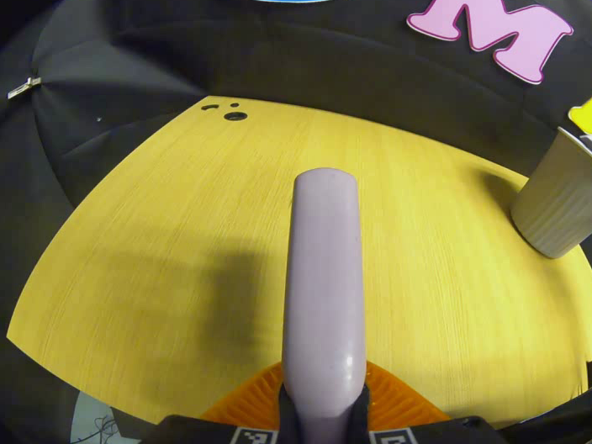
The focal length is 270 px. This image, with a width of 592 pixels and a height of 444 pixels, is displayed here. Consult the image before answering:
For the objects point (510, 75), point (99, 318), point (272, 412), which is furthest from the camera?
point (510, 75)

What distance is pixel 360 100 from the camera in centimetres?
58.7

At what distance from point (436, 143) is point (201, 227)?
62.5cm

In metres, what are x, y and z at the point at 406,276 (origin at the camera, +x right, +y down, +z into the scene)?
(0.141, 0.078, 0.316)

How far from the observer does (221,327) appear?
9.70 inches

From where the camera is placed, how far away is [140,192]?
37.1cm

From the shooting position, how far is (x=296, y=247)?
0.129 metres

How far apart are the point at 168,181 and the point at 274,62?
40.7 cm

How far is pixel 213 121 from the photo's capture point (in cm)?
55.4

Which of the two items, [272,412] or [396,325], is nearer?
[272,412]

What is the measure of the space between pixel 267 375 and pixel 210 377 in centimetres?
14.1

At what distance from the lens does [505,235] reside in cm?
40.0

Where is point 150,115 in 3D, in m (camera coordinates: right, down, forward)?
(-0.419, -0.348, 0.631)

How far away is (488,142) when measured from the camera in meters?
0.563

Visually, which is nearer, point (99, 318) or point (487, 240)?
point (99, 318)

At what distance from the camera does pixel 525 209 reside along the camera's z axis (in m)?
0.399

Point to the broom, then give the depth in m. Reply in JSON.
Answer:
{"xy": [325, 270], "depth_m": 0.120}

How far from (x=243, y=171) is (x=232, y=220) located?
0.121m
